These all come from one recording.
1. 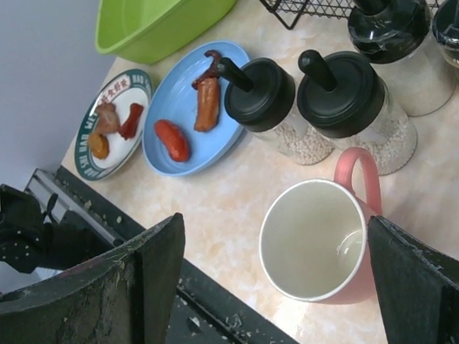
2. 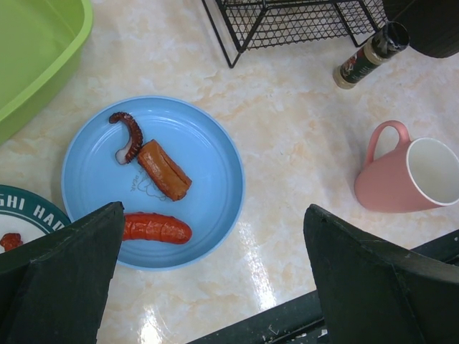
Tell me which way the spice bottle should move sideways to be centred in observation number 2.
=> left
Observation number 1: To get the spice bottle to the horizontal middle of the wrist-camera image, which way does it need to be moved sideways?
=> left
